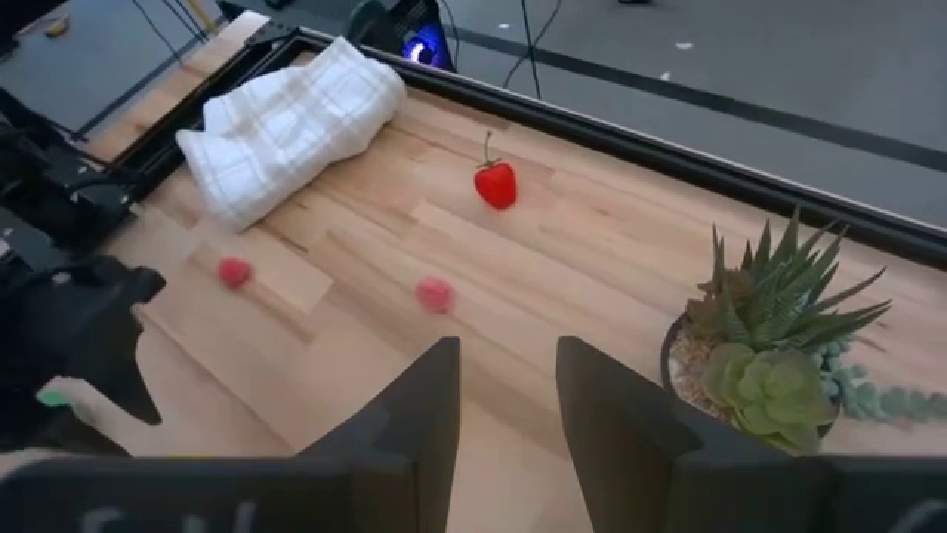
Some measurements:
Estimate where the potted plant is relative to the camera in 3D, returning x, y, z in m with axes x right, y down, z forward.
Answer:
(0.173, 0.045, 0.285)
